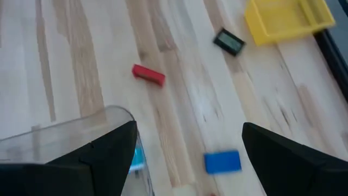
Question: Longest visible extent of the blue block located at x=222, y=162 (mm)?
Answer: I'd say 64 millimeters.

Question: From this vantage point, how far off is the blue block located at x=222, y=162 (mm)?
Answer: Somewhere near 313 millimeters.

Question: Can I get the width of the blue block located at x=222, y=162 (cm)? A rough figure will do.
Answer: 4 centimeters, roughly.

